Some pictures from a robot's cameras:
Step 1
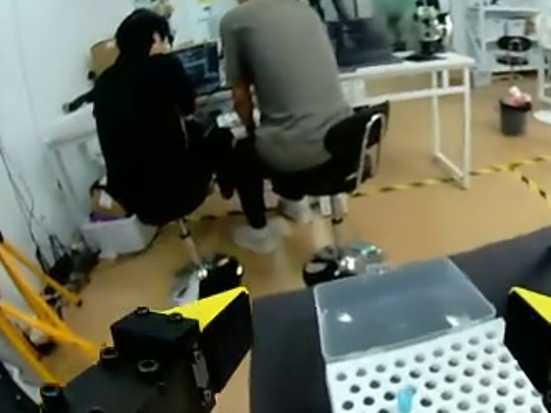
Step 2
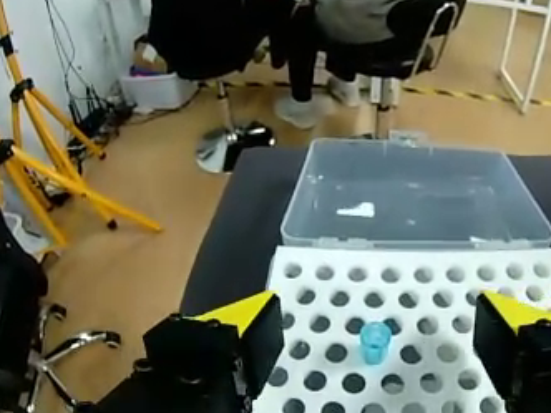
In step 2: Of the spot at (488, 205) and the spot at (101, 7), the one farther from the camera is the spot at (101, 7).
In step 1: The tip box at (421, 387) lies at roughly 0.6 feet from the camera.
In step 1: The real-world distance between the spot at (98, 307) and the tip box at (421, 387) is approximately 5.8 feet.
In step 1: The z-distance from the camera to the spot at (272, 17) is 3.4 feet.
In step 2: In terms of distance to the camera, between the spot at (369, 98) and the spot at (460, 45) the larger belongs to the spot at (460, 45).
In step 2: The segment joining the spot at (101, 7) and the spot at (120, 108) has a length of 2.0 feet.
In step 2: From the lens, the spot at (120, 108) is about 6.3 feet away.
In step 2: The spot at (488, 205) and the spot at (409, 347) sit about 0.4 feet from each other.
